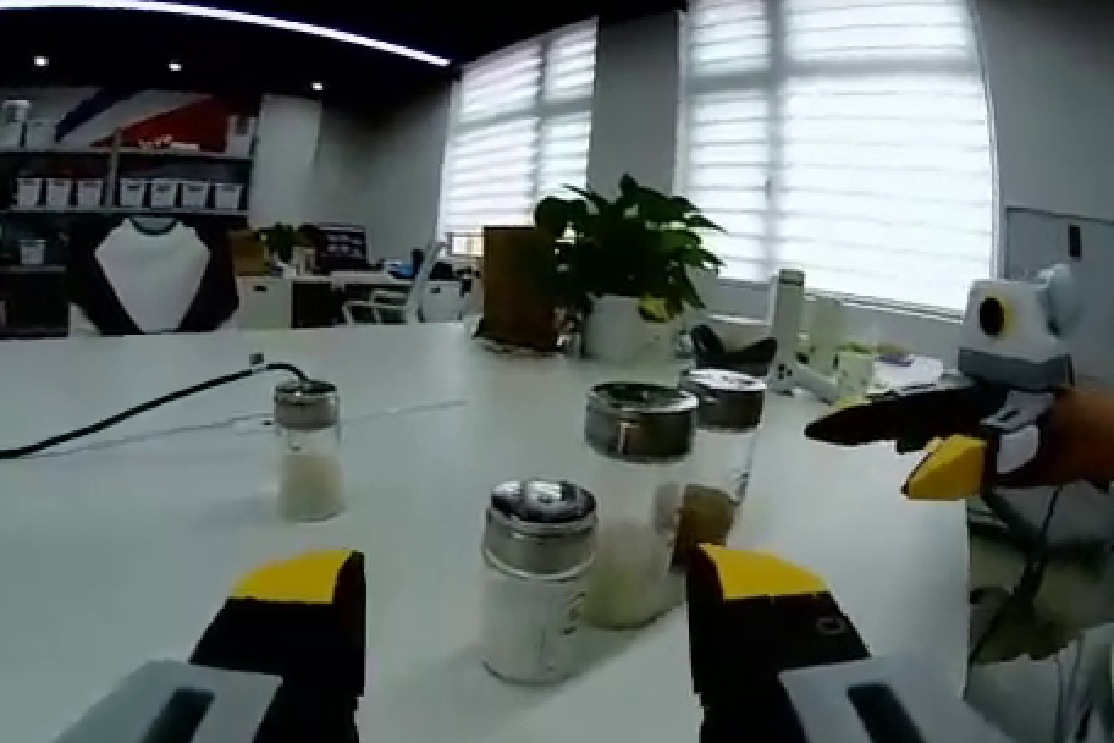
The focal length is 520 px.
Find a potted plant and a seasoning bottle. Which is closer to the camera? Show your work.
Potted plant: at (626, 250), depth ≈ 95.3 cm
Seasoning bottle: at (306, 406), depth ≈ 29.6 cm
Compare the depths: 29.6 < 95.3
Answer: seasoning bottle
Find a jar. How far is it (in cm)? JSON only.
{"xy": [541, 529], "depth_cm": 17.7}
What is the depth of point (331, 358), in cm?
81.3
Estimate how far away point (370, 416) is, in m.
0.540
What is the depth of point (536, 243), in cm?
102.8
